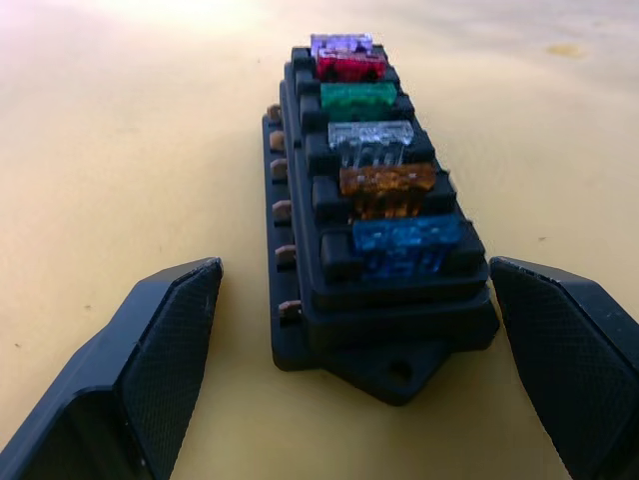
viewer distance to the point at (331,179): 9.2 cm.
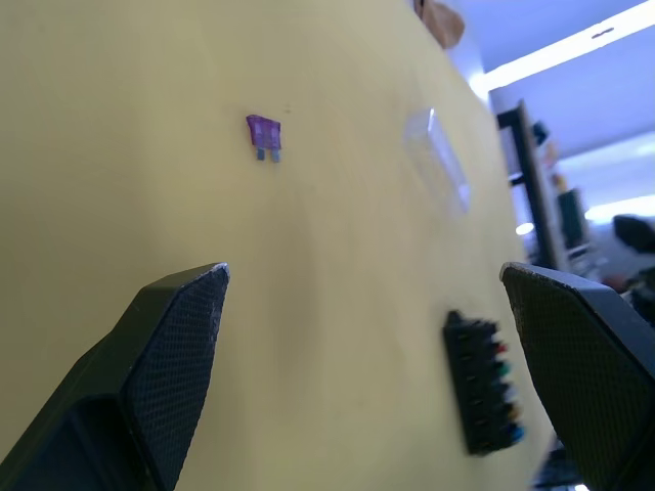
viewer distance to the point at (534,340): 8.6 cm.
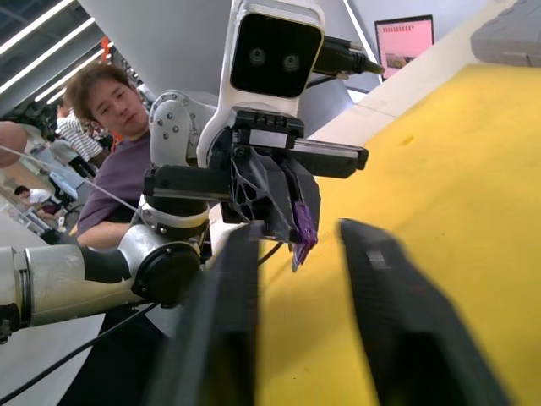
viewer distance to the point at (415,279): 6.9 cm.
